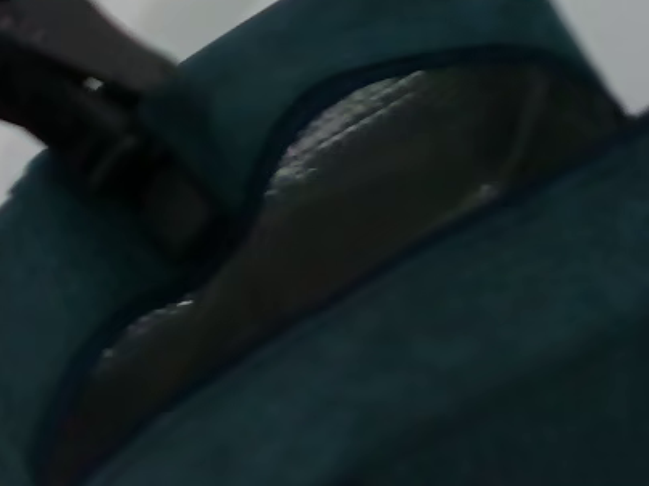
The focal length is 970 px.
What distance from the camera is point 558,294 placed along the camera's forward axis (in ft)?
0.773

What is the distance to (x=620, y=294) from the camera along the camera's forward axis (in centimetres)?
23.7

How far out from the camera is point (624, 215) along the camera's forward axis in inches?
9.29

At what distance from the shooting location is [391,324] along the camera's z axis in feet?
0.764

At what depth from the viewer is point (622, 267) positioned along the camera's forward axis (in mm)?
237
